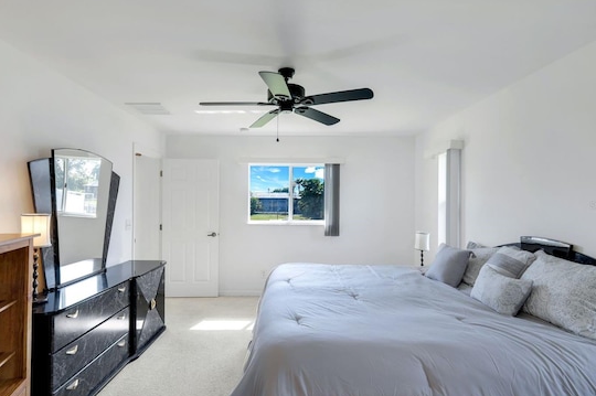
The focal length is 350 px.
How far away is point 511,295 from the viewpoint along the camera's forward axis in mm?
2210

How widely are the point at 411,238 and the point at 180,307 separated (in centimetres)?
347

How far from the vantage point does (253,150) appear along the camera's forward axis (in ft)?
17.1

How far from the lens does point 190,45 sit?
2288mm

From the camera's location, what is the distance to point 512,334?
182cm

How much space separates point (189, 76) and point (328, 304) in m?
2.10

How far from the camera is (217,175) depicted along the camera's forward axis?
196 inches

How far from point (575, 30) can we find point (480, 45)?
497 mm

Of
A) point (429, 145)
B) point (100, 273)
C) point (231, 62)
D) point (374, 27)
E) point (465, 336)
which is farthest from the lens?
point (429, 145)

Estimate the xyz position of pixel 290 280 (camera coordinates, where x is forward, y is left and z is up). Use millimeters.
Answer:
(2868, 65, -691)

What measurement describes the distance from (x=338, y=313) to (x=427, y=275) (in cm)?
145

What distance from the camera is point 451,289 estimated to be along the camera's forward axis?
2.74 m

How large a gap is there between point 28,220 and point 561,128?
373 cm

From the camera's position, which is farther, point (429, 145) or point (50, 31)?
point (429, 145)

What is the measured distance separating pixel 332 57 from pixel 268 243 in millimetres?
3277

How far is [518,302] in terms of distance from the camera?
86.4 inches

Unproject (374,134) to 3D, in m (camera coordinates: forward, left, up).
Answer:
(5.18, -1.11, 0.93)

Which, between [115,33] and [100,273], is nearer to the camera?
[115,33]

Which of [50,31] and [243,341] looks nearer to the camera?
[50,31]

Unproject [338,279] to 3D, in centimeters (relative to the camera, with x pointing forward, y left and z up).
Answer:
(291, -33, -69)

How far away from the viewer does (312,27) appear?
2076 mm

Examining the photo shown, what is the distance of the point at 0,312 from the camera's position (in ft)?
5.32

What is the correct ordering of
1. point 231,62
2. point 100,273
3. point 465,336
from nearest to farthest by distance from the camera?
point 465,336 → point 231,62 → point 100,273
